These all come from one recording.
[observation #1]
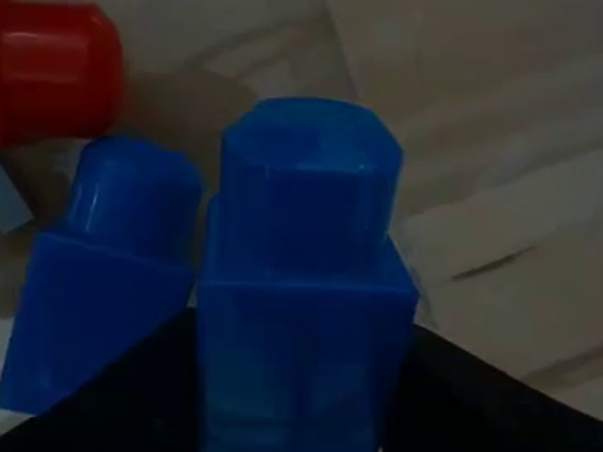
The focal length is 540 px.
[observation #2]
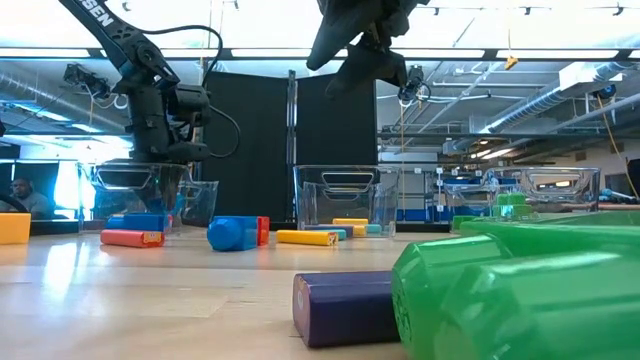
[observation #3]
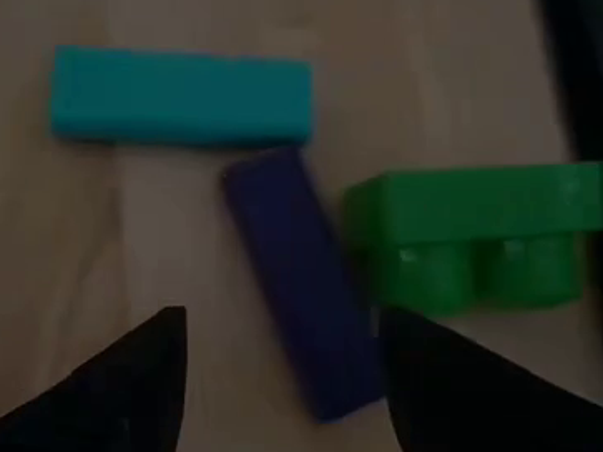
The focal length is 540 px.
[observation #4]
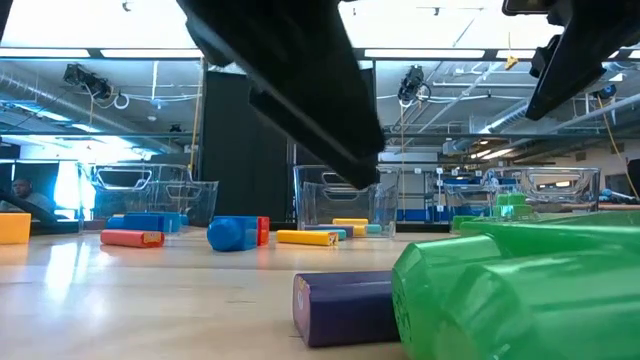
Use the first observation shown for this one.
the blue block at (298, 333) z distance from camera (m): 0.079
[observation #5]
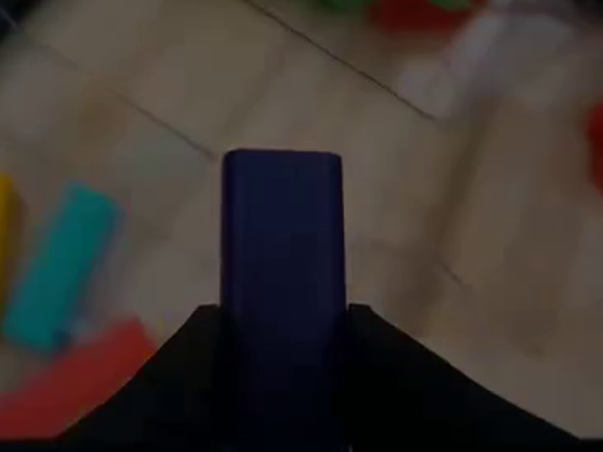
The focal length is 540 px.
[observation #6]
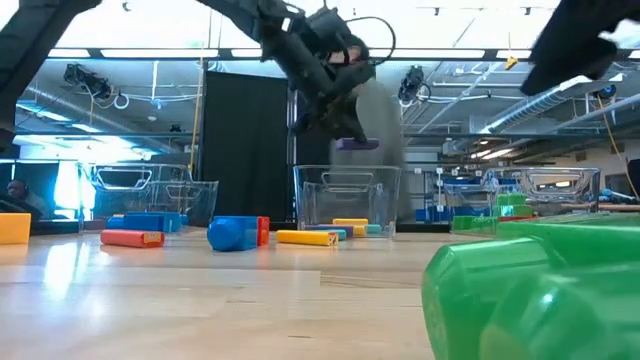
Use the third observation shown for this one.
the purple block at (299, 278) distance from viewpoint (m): 0.149
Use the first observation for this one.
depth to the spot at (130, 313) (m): 0.106
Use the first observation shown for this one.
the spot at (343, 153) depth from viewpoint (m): 0.078
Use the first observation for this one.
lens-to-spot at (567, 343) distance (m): 0.171
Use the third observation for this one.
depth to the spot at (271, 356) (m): 0.156
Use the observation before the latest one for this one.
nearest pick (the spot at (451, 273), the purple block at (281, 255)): purple block at (281, 255)
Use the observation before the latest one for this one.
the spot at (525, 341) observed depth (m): 0.300
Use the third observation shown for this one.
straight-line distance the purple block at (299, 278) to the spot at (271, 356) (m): 0.026
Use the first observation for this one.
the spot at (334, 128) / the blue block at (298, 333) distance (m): 0.031
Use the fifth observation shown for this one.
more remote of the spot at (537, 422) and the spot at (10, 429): spot at (10, 429)
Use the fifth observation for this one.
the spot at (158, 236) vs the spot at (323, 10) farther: spot at (323, 10)
